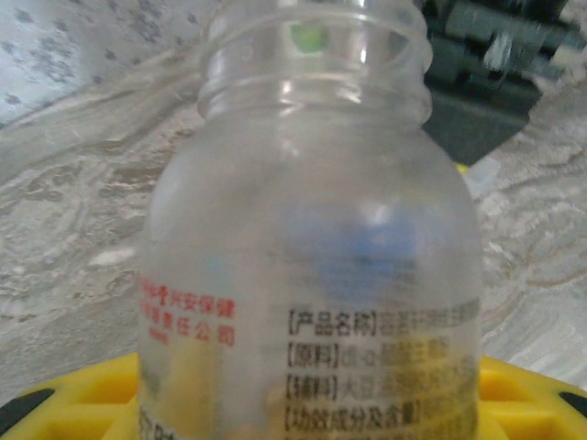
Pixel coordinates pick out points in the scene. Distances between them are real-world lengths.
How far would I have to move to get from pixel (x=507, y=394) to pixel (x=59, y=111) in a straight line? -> Looks like 46.9 cm.
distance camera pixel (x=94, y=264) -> It's 25.7 cm away.
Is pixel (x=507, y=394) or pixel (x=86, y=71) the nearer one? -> Pixel (x=507, y=394) is the nearer one.
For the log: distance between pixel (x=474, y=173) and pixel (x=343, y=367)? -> Straight line: 24.8 cm.
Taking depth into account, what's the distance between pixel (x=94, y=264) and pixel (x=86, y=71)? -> They're about 28.4 cm apart.
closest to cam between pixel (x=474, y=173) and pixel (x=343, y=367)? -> Closer: pixel (x=343, y=367)
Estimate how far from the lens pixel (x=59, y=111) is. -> Estimated at 39.2 cm.
